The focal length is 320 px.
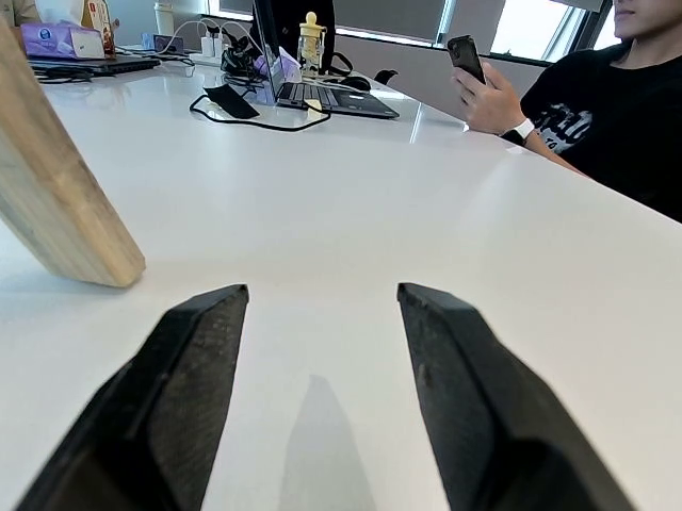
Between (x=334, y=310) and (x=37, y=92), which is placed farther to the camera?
(x=334, y=310)

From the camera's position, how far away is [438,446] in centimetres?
7.4

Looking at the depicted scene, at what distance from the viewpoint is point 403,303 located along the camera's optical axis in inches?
3.98

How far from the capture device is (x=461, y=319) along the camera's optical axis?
0.069 meters

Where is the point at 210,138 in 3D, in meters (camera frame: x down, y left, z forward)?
(-0.150, 0.140, 0.362)

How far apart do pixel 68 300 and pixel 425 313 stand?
152mm

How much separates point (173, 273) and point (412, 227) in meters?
0.170

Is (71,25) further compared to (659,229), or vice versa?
(71,25)

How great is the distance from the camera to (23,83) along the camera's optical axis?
10.4 cm

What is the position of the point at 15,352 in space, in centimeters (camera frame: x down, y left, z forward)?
(2.9, 11.7, 11.7)

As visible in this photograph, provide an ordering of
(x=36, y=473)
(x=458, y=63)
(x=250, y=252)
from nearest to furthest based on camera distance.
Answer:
(x=36, y=473), (x=250, y=252), (x=458, y=63)

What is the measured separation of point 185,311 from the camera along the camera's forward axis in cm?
7.2

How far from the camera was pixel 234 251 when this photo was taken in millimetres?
190

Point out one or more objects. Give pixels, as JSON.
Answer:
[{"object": "laptop", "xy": [321, 96]}]

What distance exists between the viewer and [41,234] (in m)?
0.134

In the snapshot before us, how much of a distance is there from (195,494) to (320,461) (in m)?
0.044

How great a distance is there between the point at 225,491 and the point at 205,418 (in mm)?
36

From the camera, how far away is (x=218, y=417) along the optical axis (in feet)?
0.263
